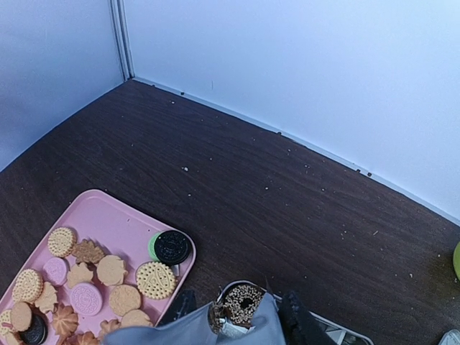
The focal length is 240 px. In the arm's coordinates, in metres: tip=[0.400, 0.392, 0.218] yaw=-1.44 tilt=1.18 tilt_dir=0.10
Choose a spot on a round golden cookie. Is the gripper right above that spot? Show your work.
Round golden cookie: at (155, 279)
Spot straight below the gripper: (228, 338)
Offset right in the image ≈ -0.087 m
Offset up in the image ≈ 0.064 m
Image right, in the arm's axes = (cos(yaw), sin(yaw)) = (cos(-1.44), sin(-1.44)) = (0.130, -0.991)
Image up, in the arm's axes = (-sin(yaw), cos(yaw)) = (0.991, 0.130)
Move = offset right * image right + offset up * image up = -0.087 * (0.130, -0.991) + 0.064 * (0.991, 0.130) = (0.052, 0.095) m
New position = tip + move = (0.400, 0.392) + (0.052, 0.095) = (0.452, 0.487) m
Distance to move = sqrt(0.052^2 + 0.095^2) = 0.108 m
Lined up (within 0.02 m)? 0.108 >= 0.02, so no
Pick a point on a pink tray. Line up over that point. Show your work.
Pink tray: at (99, 218)
Spot straight below the gripper: (228, 338)
Offset right in the image ≈ -0.196 m
Offset up in the image ≈ 0.152 m
Image right, in the arm's axes = (cos(yaw), sin(yaw)) = (cos(-1.44), sin(-1.44)) = (0.130, -0.991)
Image up, in the arm's axes = (-sin(yaw), cos(yaw)) = (0.991, 0.130)
Move = offset right * image right + offset up * image up = -0.196 * (0.130, -0.991) + 0.152 * (0.991, 0.130) = (0.125, 0.214) m
New position = tip + move = (0.400, 0.392) + (0.125, 0.214) = (0.525, 0.606) m
Distance to move = sqrt(0.125^2 + 0.214^2) = 0.248 m
Already lined up (within 0.02 m)? 0.248 >= 0.02, so no
